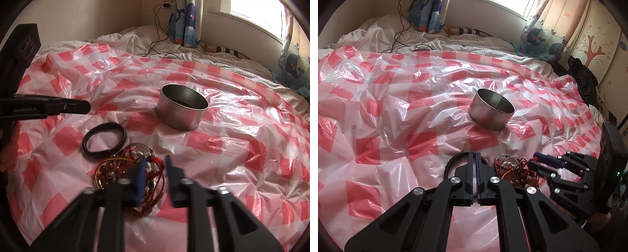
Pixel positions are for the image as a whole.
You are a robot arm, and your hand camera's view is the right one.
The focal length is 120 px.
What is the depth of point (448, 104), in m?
0.253
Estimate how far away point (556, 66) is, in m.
0.853
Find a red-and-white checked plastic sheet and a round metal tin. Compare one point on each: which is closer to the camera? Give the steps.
Red-and-white checked plastic sheet: pixel (395, 108), depth ≈ 18.6 cm
Round metal tin: pixel (491, 109), depth ≈ 22.6 cm
Compare the depths: 18.6 < 22.6
Answer: red-and-white checked plastic sheet
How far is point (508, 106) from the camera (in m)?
0.286
